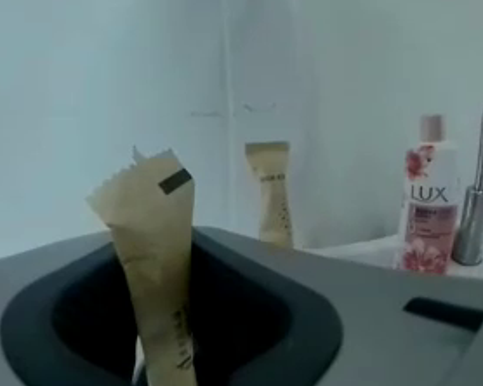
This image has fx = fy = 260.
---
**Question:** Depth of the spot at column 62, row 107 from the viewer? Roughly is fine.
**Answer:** 0.33 m

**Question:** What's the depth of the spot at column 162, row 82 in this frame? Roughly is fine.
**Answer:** 0.34 m

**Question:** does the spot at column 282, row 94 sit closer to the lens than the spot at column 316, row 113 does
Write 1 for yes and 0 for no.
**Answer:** 1

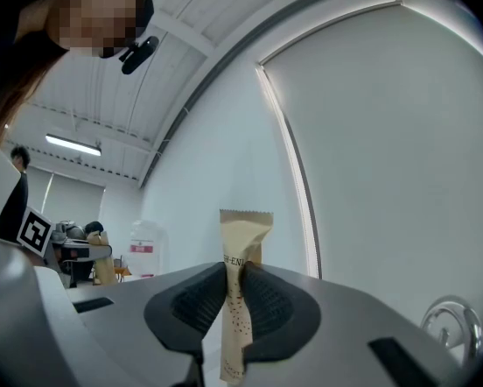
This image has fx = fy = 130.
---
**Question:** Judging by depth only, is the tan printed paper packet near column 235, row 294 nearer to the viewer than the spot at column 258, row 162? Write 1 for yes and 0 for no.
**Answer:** 1

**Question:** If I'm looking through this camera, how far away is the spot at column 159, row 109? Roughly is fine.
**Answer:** 1.69 m

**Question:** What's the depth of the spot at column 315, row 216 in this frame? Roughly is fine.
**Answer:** 0.46 m

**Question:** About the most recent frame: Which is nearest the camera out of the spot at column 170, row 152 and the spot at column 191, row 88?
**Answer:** the spot at column 191, row 88

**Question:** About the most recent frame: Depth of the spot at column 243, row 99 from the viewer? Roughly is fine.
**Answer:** 0.71 m

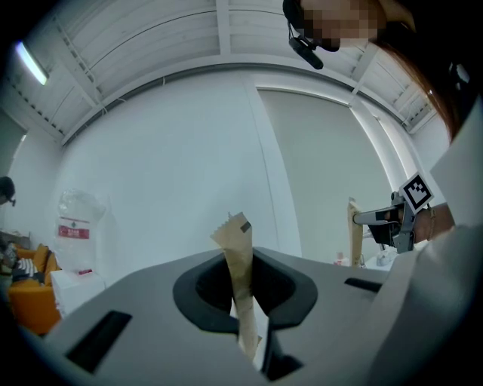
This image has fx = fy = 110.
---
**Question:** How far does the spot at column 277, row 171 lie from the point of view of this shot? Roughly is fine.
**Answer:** 0.56 m

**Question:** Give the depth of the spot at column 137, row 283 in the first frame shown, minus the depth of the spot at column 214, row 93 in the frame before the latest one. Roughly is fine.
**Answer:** -1.02 m

